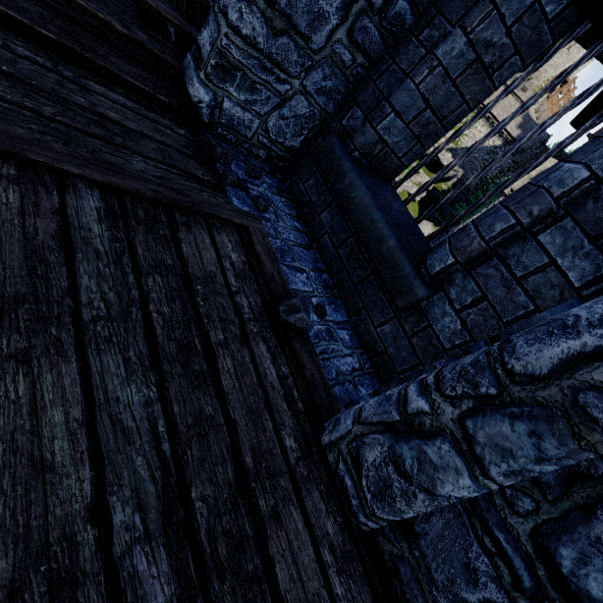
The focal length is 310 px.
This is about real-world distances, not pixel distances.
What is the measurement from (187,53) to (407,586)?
4.42 metres

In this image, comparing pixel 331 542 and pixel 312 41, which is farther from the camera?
pixel 312 41

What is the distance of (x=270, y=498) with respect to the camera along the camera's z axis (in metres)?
1.46

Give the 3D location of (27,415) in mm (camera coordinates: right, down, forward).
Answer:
(-901, 378, 1042)

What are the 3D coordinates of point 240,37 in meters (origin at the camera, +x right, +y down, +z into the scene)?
(-0.47, -2.05, 2.49)

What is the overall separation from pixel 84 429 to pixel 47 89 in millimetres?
2130

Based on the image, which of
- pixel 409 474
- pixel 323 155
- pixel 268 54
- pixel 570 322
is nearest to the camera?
pixel 570 322

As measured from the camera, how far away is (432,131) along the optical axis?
2.96 metres

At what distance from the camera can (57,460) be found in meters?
1.03

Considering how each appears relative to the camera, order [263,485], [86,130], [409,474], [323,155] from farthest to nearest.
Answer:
1. [323,155]
2. [86,130]
3. [263,485]
4. [409,474]

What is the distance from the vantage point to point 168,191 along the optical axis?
207 cm

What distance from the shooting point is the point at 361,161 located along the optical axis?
317 cm

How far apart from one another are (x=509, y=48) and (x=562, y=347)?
2.74 m

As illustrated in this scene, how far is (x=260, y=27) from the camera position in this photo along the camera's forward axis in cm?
246

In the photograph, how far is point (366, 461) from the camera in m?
1.51

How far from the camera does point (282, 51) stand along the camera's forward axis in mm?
2656

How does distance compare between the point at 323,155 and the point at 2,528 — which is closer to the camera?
the point at 2,528

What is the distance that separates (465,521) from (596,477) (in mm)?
578

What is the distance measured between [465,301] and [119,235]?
2.37 metres

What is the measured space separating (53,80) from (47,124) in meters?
0.48

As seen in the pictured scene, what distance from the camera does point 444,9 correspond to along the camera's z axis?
2.65 metres

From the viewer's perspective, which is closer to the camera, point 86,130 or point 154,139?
point 86,130

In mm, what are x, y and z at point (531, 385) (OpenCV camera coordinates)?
(827, 302, 1108)
